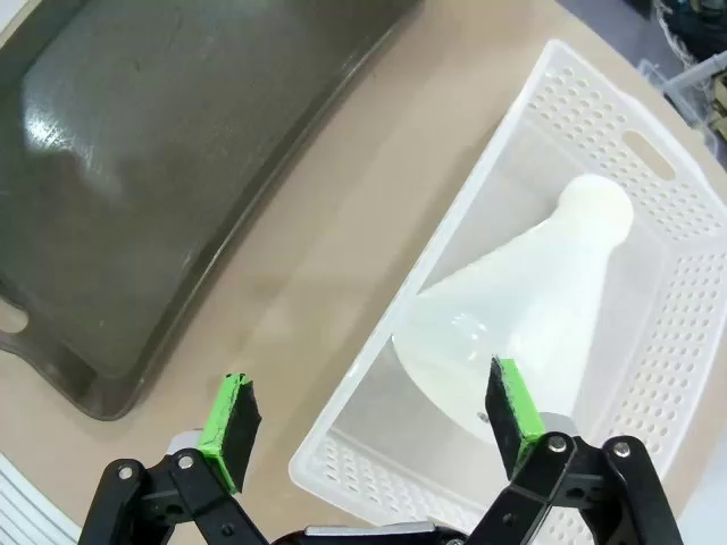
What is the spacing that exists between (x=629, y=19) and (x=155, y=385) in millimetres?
2100

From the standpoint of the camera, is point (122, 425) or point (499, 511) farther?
point (122, 425)

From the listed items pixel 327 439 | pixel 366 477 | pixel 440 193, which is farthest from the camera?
pixel 440 193

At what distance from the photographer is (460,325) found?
0.185m

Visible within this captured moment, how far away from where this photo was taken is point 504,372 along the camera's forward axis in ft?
0.409

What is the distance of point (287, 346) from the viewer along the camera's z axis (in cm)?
24.3

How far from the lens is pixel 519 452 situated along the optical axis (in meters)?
0.096

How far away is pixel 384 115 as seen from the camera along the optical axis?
0.263m

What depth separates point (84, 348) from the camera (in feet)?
0.729

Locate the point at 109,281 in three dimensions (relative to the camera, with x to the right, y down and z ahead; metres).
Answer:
(-0.162, -0.002, 0.228)

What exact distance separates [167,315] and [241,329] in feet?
0.155

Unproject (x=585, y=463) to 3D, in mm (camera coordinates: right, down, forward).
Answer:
(54, 44, 84)

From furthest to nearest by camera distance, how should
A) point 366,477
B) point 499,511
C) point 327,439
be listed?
point 327,439 → point 366,477 → point 499,511

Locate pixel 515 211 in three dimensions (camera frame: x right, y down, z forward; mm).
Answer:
(104, -50, 269)

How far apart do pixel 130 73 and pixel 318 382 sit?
0.836 ft

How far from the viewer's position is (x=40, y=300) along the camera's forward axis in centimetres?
21.9

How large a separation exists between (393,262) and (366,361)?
8.7 cm

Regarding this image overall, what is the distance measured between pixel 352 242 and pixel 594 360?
0.198 m

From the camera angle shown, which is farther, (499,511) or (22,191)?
(22,191)

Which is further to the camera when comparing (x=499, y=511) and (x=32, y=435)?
(x=32, y=435)

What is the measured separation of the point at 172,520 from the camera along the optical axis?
3.35 inches

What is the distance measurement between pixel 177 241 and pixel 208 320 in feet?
0.173

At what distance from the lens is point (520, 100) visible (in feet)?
0.643
